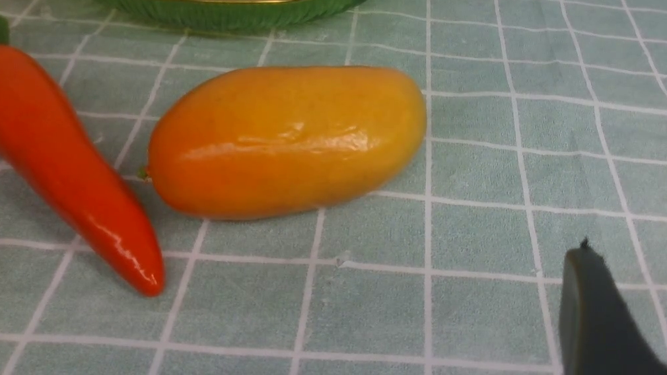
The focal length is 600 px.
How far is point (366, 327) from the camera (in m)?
0.23
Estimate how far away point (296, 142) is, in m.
0.24
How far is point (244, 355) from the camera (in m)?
0.22
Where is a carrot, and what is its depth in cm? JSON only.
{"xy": [33, 131], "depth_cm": 24.4}
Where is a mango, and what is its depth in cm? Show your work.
Position in the image: (282, 139)
Opposite edges: (149, 145), (421, 140)
Size in the image = sqrt((421 - 149)^2 + (145 - 140)^2) = 272 px
Real size ≈ 11.1 cm
Distance = focal length * real size / size in the image = 600 * 11.1 / 272 = 24.5 cm
